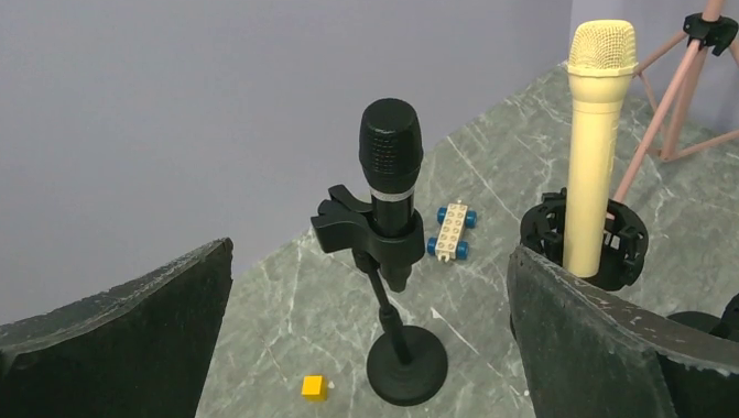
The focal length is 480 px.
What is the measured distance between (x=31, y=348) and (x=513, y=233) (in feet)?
2.444

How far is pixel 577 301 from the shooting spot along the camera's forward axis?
9.6 cm

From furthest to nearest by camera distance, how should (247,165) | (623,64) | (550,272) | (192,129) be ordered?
(247,165) > (192,129) > (623,64) > (550,272)

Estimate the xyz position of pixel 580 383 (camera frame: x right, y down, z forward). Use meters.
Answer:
(0.041, 0.034, 0.091)

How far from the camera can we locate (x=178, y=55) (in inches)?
23.42

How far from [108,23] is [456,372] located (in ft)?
1.964

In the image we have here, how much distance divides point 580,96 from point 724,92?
26.09 inches

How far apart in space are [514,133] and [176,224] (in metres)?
0.627

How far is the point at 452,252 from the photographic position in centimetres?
73.2

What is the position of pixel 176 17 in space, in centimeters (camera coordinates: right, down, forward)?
(-23.0, -23.0, 57.0)

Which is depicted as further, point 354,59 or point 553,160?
point 553,160

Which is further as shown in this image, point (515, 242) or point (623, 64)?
point (515, 242)

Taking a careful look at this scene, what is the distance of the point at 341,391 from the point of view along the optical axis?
652mm

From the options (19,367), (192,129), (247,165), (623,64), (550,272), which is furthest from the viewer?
(247,165)

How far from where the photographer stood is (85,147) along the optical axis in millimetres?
593

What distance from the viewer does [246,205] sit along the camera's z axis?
77.3cm

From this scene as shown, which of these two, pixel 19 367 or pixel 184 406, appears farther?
pixel 184 406

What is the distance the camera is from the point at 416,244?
0.413 m

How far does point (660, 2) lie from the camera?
815mm

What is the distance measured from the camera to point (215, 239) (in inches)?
30.42

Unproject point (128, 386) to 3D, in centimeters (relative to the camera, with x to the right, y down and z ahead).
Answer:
(-4.6, 3.4, 9.4)

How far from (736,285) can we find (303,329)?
0.612m

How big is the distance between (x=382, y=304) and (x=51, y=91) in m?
0.442
